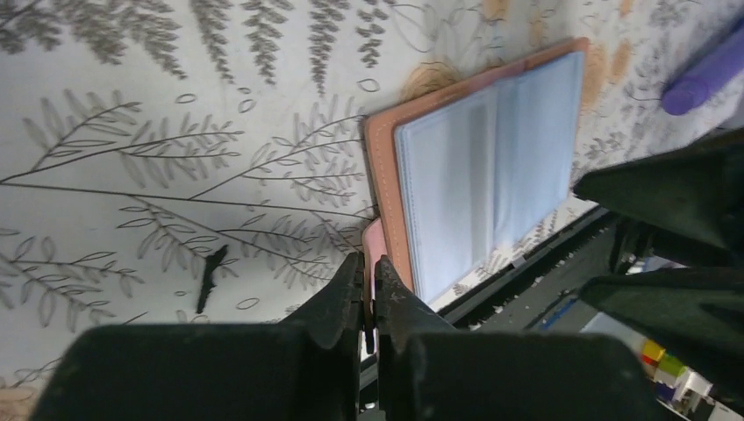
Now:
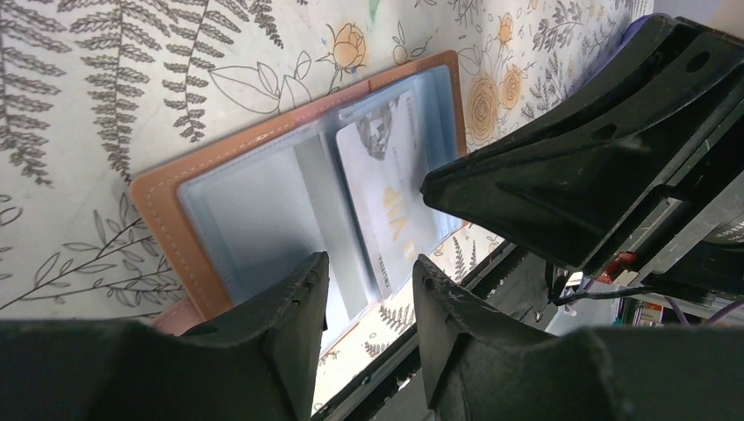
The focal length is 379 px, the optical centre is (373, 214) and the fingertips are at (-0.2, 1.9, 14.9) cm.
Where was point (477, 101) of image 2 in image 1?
[587, 71]
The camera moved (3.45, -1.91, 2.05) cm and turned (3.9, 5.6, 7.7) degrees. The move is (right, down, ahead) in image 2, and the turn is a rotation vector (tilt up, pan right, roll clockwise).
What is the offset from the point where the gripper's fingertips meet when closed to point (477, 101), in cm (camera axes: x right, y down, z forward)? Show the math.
In image 1: (587, 71)
Lens distortion: small
With the camera's turn undone = (587, 71) rotated by (-3.9, -5.6, -7.7) degrees = (519, 83)
Disparity in x = 519 − 477 = 42 px
Pixels from centre = 519 − 373 = 146 px
Depth = (focal length × move right − pixels from centre × move ahead) ÷ disparity = (379 × 3.45 − 146 × 2.05) ÷ 42 = (1307.55 − 299.3) ÷ 42 = 1008.25 ÷ 42 = 24.0 cm
Right of the camera = (x − centre x) × depth ÷ focal length = (477 − 373) × 24.0 ÷ 379 = 6.6 cm
Down from the camera = (y − centre y) × depth ÷ focal length = (101 − 214) × 24.0 ÷ 379 = -7.2 cm
From the fingertips = (right, down, depth) − fingertips = (6.6, -7.2, 24.0) − (-0.2, 1.9, 14.9) = (6.8, -9.1, 9.1) cm
Would closing now pinch that exact spot? no
